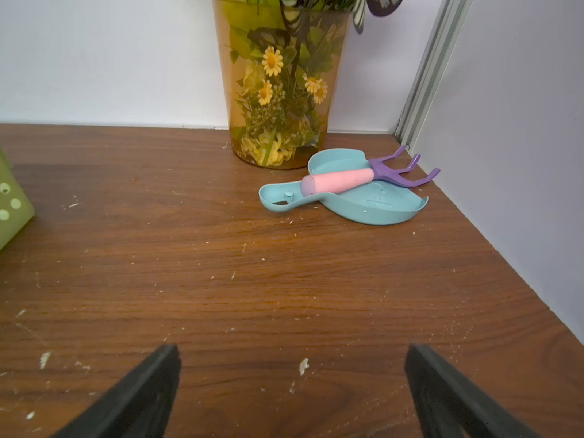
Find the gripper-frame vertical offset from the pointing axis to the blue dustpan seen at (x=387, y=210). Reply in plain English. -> It's 0.9 inches down.
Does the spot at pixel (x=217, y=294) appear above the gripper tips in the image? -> Yes.
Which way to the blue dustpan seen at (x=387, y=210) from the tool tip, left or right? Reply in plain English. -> Confirmed: right.
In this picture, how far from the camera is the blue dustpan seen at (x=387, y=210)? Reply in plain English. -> I'd say 10.5 inches.
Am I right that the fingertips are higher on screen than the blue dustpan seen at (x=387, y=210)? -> No.
